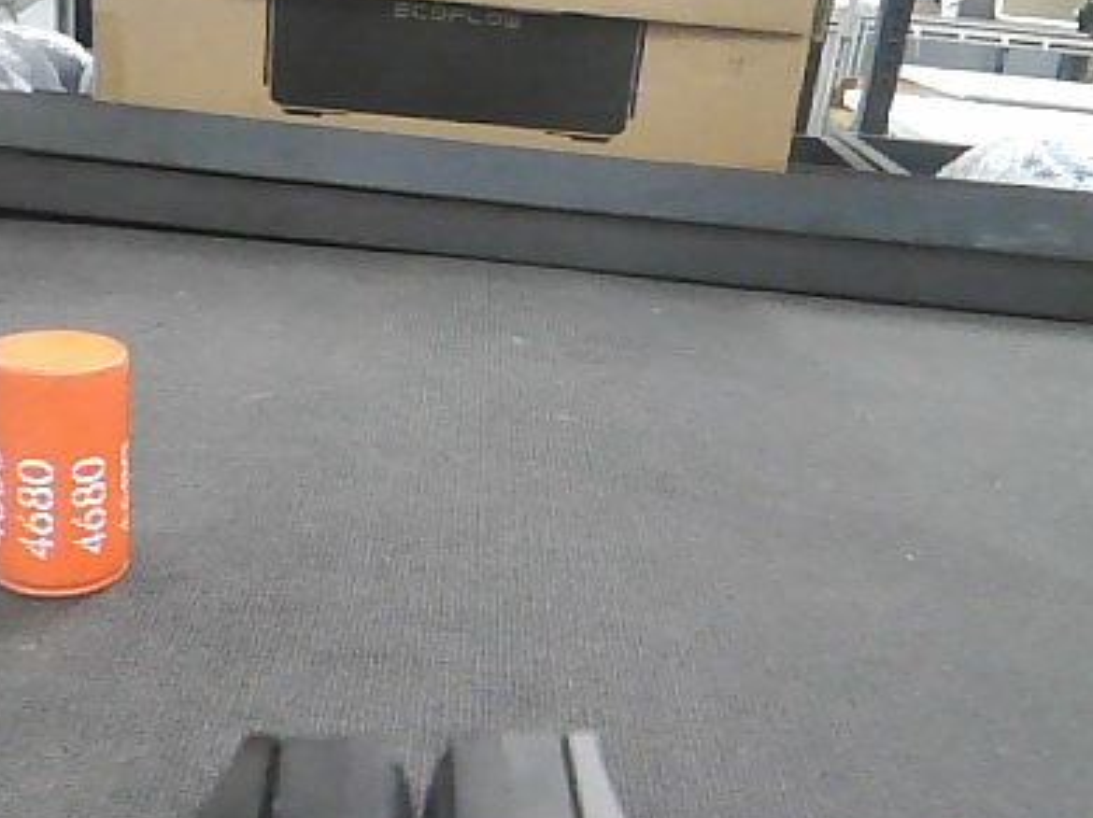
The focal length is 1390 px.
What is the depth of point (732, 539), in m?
0.553
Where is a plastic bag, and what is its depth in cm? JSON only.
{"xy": [1046, 163], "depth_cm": 164.3}
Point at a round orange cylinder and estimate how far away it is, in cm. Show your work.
Location: (54, 382)
Endpoints: (57, 331), (57, 595)
Size in pixels = 595 - 331 = 264 px
Actual size ~ 8.8 cm
Depth = focal length * actual size / size in pixels = 1390 * 8.8 / 264 = 46.3 cm
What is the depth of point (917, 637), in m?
0.493
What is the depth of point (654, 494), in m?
0.589
